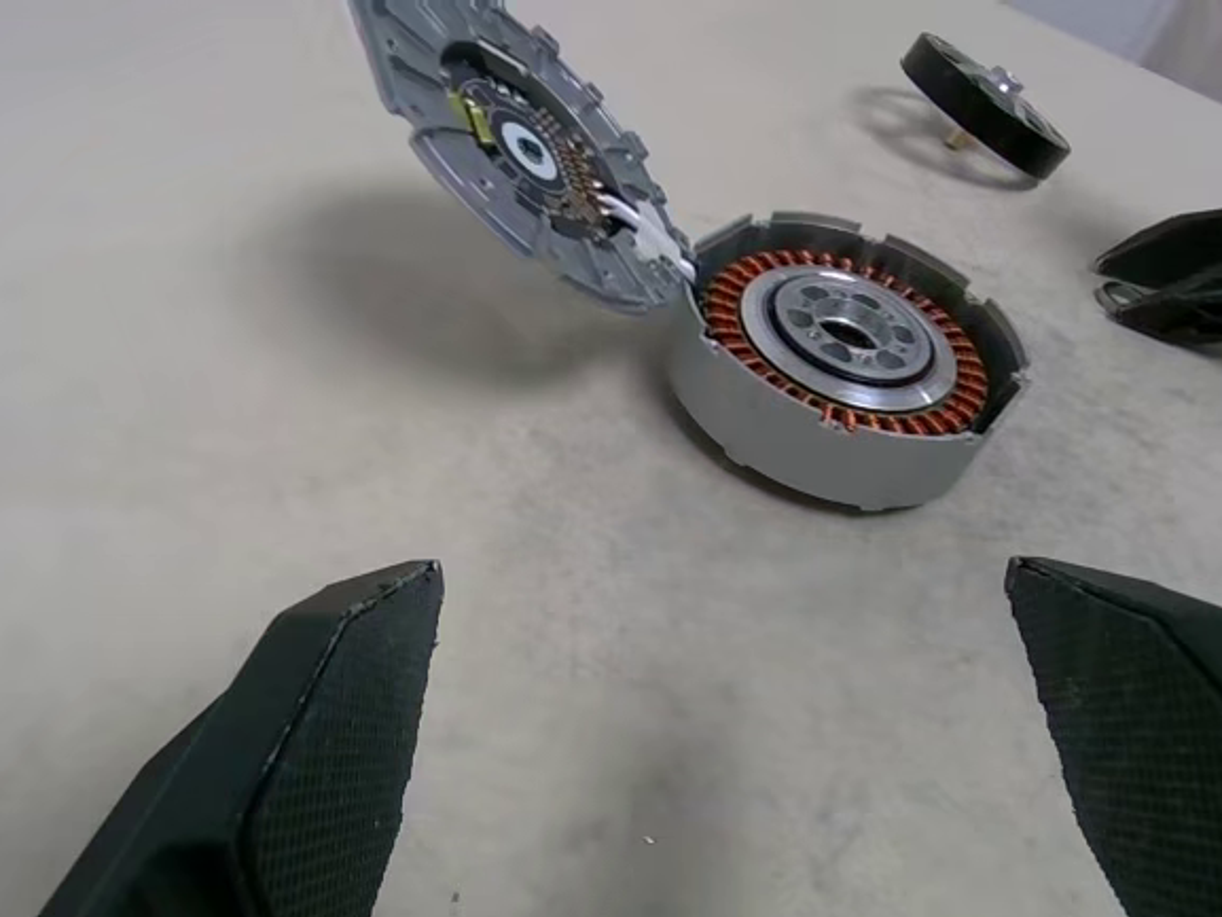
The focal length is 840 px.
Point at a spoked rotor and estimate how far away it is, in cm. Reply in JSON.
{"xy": [856, 342], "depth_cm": 20.7}
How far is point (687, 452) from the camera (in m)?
0.195
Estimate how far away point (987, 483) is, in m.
0.211
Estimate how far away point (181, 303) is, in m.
0.190
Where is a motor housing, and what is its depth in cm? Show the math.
Pixel: (515, 155)
Edges: (379, 89), (978, 444)
Span in the image = √((978 − 379)² + (444 − 89)²) = 696 px
Physical span ≈ 14.6 cm
Distance = focal length × physical span ÷ span in the image = 840 × 14.6 ÷ 696 = 17.6 cm
